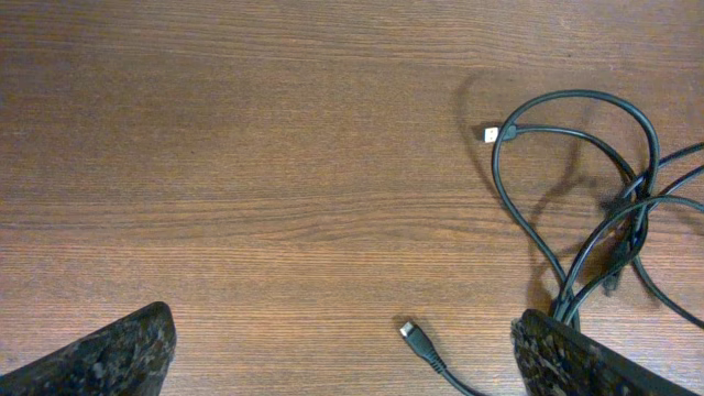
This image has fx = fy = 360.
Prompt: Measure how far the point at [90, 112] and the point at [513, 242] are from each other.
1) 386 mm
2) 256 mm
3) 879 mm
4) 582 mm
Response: 1

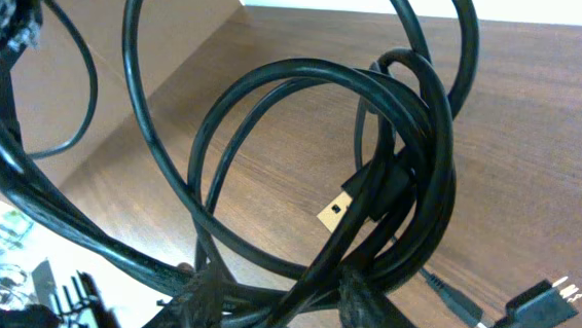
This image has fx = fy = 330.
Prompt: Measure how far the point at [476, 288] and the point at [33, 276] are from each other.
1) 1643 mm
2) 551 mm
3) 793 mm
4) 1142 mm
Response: 3

